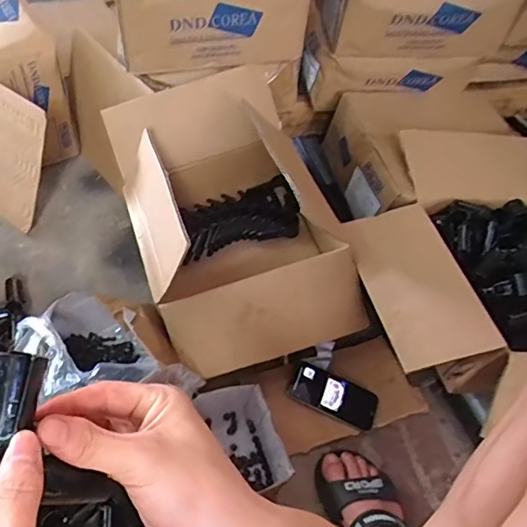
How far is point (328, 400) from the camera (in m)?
0.813
